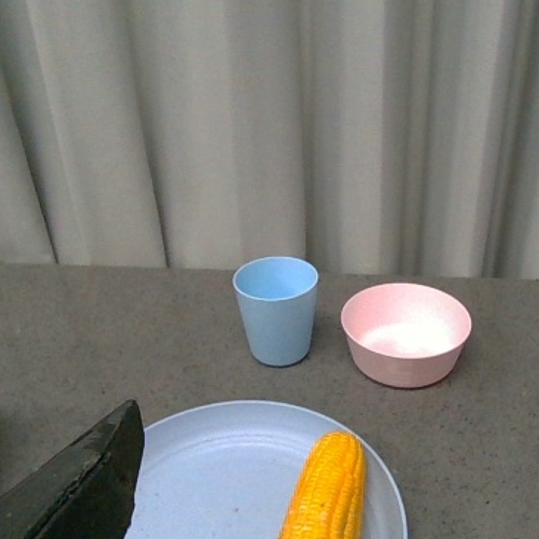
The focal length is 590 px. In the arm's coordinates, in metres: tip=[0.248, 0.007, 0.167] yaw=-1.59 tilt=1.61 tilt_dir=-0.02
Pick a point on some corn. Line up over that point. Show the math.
Corn: pixel (312, 533)
Going straight down, the gripper lands: below the image
Offset right in the image: about -0.022 m
Offset up in the image: about 0.156 m
Image right, in the arm's axes = (cos(yaw), sin(yaw)) = (cos(-1.59), sin(-1.59)) = (-0.019, -1.000)
Image up, in the arm's axes = (-sin(yaw), cos(yaw)) = (1.000, -0.019)
Move = offset right * image right + offset up * image up = -0.022 * (-0.019, -1.000) + 0.156 * (1.000, -0.019) = (0.156, 0.019) m
Goal = tip + move = (0.248, 0.007) + (0.156, 0.019) = (0.404, 0.026) m
Length of the move = sqrt(0.156^2 + 0.019^2) = 0.157 m
Lined up before the move (within 0.02 m)? 0.157 >= 0.02, so no
